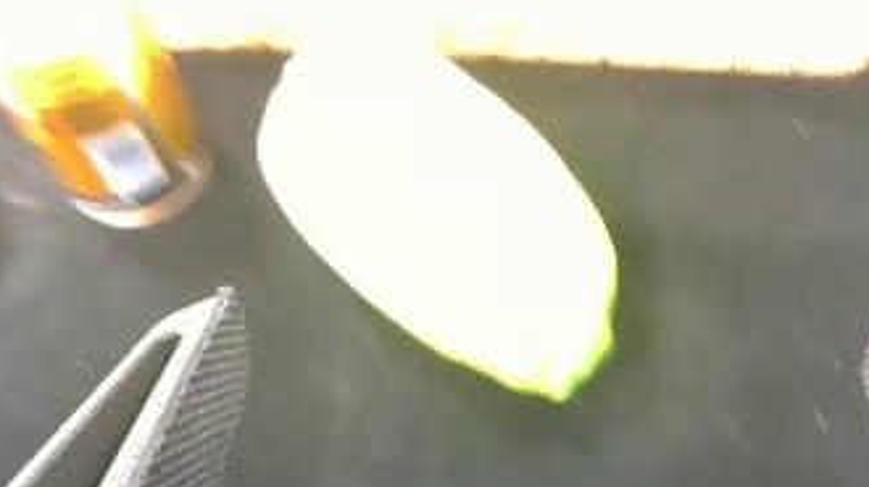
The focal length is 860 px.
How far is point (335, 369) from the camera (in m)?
0.337
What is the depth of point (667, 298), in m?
0.344
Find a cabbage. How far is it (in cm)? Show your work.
Location: (433, 204)
Opposite edges: (369, 303), (522, 119)
Apparent size = √((522 - 369)² + (303 - 119)²) = 239 px
Real size ≈ 8.8 cm
Distance from the camera = focal length × real size / apparent size = 860 × 8.8 / 239 = 31.7 cm
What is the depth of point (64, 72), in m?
0.315
